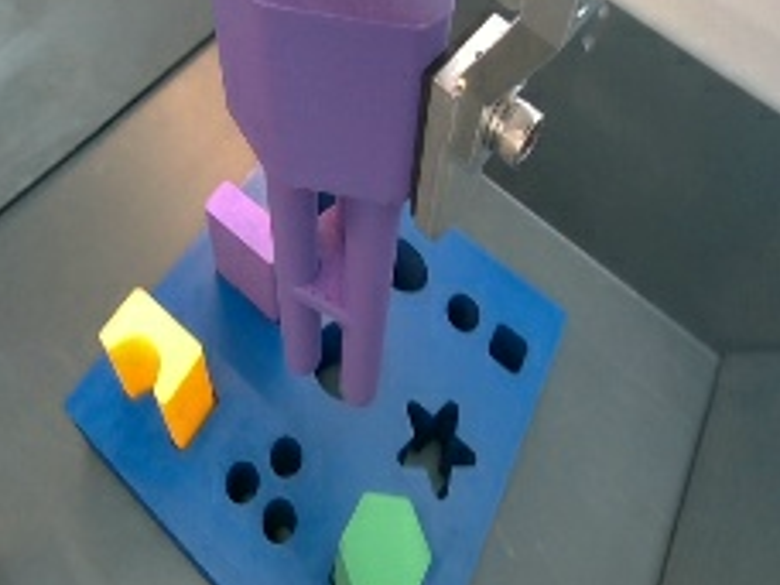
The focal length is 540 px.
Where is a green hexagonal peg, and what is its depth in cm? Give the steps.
Position in the image: (384, 555)
Edges: (336, 558), (424, 573)
Span in the image = √((424 − 336)² + (573 − 558)²) = 89 px
True span ≈ 3.9 cm
Distance from the camera = focal length × true span / span in the image = 540 × 3.9 / 89 = 23.7 cm
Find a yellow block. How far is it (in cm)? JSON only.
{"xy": [145, 347], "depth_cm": 28.5}
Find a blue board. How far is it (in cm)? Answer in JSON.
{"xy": [289, 566], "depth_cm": 27.8}
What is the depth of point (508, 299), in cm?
36.0
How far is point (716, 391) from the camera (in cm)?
38.7
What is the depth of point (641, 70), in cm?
37.1
